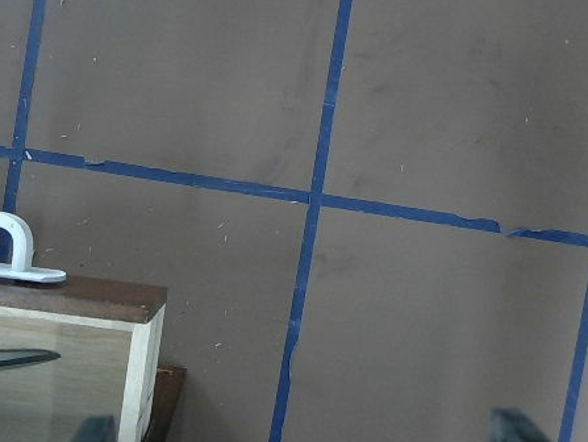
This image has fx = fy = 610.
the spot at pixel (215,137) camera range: 19.4 inches
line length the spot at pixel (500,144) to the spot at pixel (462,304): 5.3 inches
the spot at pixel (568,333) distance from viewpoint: 20.7 inches
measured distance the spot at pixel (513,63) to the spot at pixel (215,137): 9.8 inches
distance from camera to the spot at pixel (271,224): 19.7 inches
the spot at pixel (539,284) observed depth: 20.5 inches
